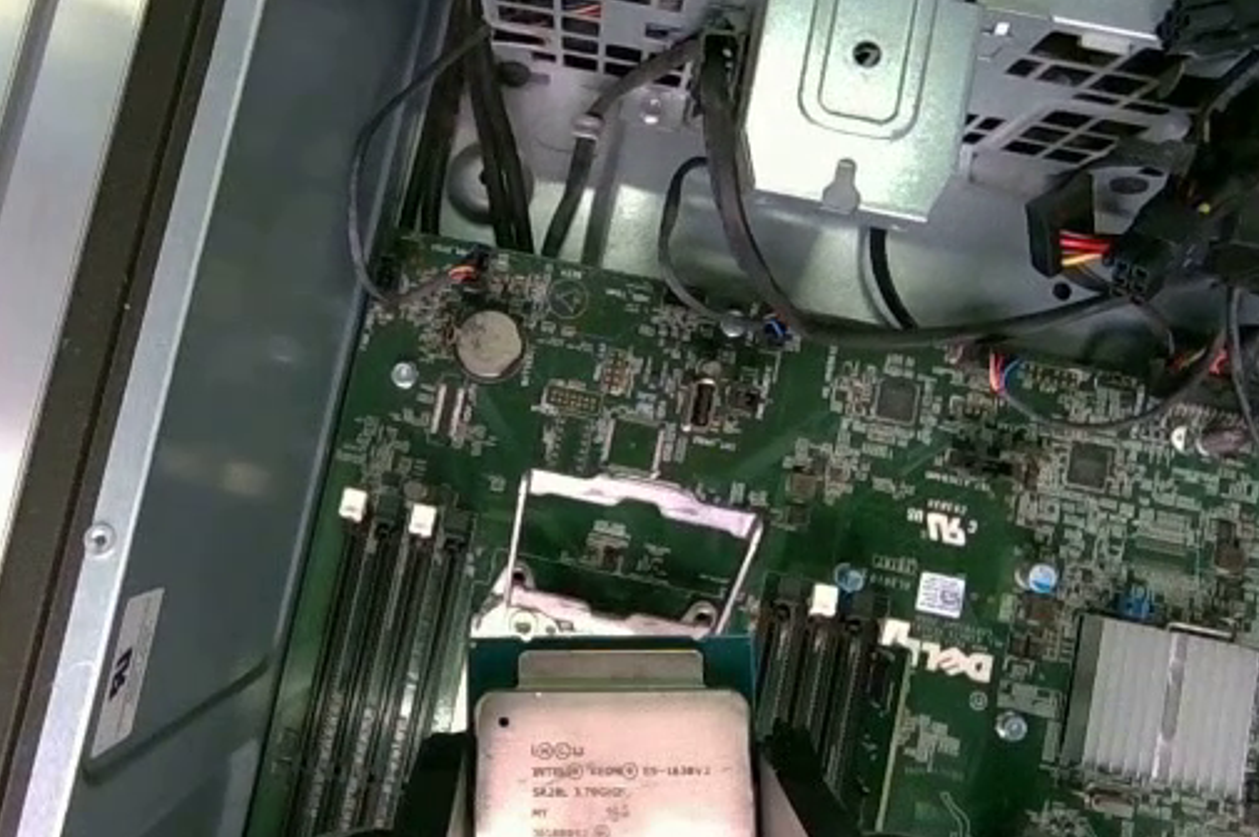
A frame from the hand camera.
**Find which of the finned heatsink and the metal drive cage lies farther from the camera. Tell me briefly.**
The finned heatsink is further.

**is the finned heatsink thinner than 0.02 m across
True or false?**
False

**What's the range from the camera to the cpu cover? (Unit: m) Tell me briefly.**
Estimated at 0.294 m.

